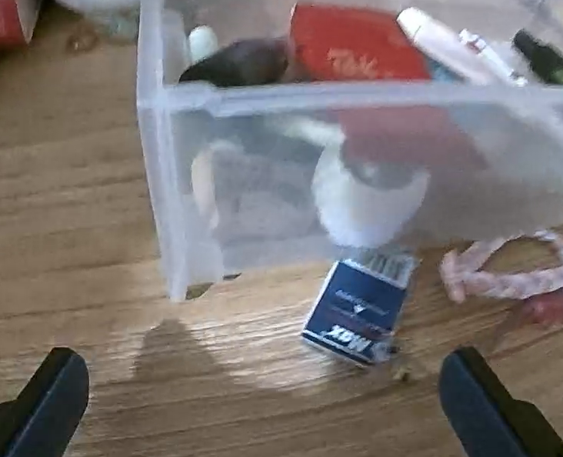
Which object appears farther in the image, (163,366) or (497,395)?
(163,366)

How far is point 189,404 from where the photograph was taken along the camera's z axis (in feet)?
0.436

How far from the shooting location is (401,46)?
0.681 ft

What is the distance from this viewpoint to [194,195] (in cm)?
11.2

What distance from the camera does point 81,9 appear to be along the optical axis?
0.752ft

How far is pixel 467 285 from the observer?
14.7 centimetres

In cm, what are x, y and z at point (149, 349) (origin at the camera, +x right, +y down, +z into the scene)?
(-4.1, 3.8, 14.2)

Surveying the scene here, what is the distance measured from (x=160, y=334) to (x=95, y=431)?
3.8 centimetres

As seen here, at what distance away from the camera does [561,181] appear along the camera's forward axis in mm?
153

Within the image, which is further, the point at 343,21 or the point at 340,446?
the point at 343,21

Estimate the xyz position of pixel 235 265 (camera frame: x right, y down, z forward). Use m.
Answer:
(-0.014, 0.011, 0.148)

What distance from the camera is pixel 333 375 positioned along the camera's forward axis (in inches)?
5.64

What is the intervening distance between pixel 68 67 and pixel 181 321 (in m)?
0.162

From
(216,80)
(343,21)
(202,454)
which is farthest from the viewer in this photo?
(343,21)

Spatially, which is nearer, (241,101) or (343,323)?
(241,101)

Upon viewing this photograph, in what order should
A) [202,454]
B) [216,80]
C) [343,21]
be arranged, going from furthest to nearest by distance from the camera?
[343,21] → [216,80] → [202,454]

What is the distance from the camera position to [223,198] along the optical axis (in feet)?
0.384

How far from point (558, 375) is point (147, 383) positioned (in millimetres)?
143

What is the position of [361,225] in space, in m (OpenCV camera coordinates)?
(0.025, -0.001, 0.147)

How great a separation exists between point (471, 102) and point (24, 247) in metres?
0.156

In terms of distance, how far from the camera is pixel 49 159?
0.186 metres

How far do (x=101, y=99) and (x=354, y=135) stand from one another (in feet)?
0.496

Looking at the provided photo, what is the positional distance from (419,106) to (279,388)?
0.091 meters
